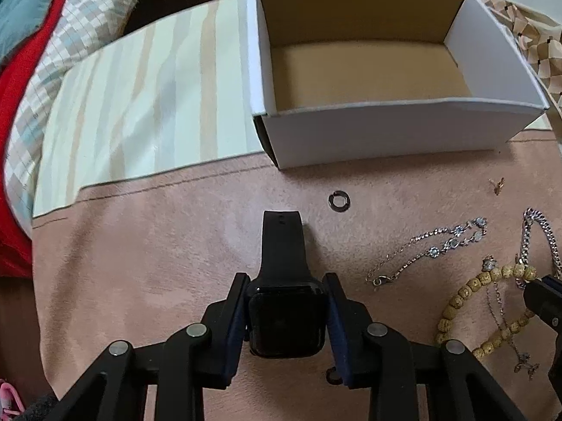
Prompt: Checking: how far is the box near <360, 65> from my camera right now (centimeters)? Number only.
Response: 18

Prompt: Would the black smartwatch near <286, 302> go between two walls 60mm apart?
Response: Yes

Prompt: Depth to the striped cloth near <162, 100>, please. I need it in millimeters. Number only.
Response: 190

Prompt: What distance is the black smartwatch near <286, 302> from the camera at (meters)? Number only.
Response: 0.10

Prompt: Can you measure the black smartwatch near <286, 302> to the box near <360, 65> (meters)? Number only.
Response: 0.19

